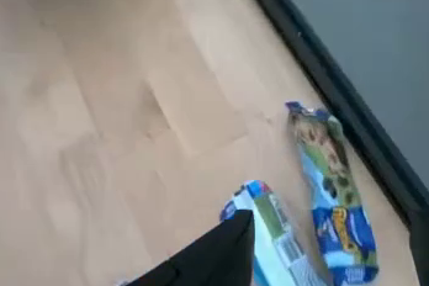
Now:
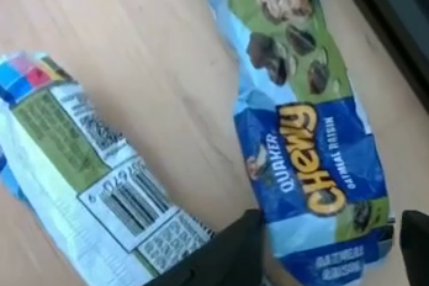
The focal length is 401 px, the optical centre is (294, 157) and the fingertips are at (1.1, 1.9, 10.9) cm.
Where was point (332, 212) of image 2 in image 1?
[352, 252]
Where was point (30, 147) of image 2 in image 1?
[258, 216]
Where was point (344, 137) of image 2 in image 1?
[358, 223]
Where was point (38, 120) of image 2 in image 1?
[262, 205]
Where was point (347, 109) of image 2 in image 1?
[359, 211]
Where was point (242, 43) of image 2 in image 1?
[320, 180]
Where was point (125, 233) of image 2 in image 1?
[287, 261]
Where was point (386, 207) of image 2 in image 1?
[375, 256]
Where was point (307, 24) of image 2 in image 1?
[346, 176]
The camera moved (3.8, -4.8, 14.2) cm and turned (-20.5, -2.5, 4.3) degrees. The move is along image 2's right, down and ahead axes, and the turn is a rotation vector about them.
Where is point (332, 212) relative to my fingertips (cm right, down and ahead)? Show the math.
Same point in image 1: (352, 252)
Lens distortion: small
Corrected for the turn = (352, 252) rotated by (20.5, 2.5, -4.3) degrees = (370, 102)
Disparity in y = 102 - 212 = -110 px
Pixels from centre = 102 - 157 = -55 px
Depth = (focal length · move down - pixels from centre · move ahead) / disparity = (401 · (-4.8) - (-55) · 14.2) / (-110) = (-1924.8 - (-781)) / (-110) = -1143.8 / (-110) = 10.4 cm
Right of the camera = (x - centre x) · depth / focal length = (332 - 294) · 10.4 / 401 = 1.0 cm
Down from the camera = (y - centre y) · depth / focal length = (212 - 157) · 10.4 / 401 = 1.4 cm
From the fingertips = (right, down, depth) - fingertips = (1.0, 1.4, 10.4) - (1.1, 1.9, 10.9) = (-0.1, -0.5, -0.5) cm
Would the fingertips close on that exact spot? yes
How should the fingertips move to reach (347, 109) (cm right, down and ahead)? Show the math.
Same point in image 1: (359, 211)
Lens distortion: small
Corrected for the turn = (359, 211) rotated by (20.5, 2.5, -4.3) degrees = (377, 60)
Disparity in y = 60 - 109 = -49 px
Pixels from centre = 60 - 157 = -97 px
Depth = (focal length · move down - pixels from centre · move ahead) / disparity = (401 · (-4.8) - (-97) · 14.2) / (-49) = (-1924.8 - (-1377.4)) / (-49) = -547.4 / (-49) = 11.2 cm
Right of the camera = (x - centre x) · depth / focal length = (347 - 294) · 11.2 / 401 = 1.5 cm
Down from the camera = (y - centre y) · depth / focal length = (109 - 157) · 11.2 / 401 = -1.3 cm
From the fingertips = (right, down, depth) - fingertips = (1.5, -1.3, 11.2) - (1.1, 1.9, 10.9) = (0.4, -3.2, 0.3) cm
Would the fingertips close on that exact spot? no
